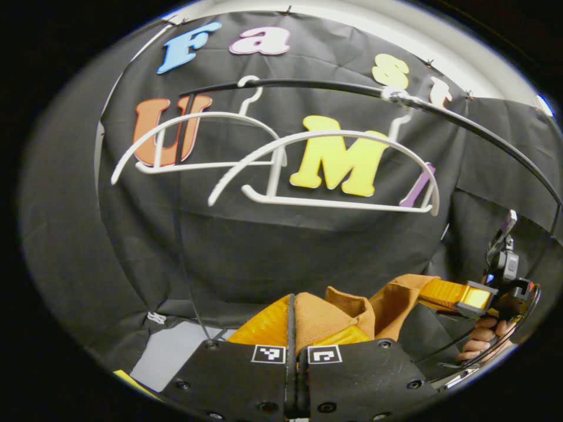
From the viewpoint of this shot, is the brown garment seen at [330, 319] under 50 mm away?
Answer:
No.
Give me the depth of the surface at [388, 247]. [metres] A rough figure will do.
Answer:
Somewhere near 0.73 m.
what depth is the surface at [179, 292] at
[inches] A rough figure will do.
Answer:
The surface at [179, 292] sits about 32 in away.
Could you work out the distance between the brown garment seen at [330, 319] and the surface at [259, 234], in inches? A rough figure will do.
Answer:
Close to 24 in.
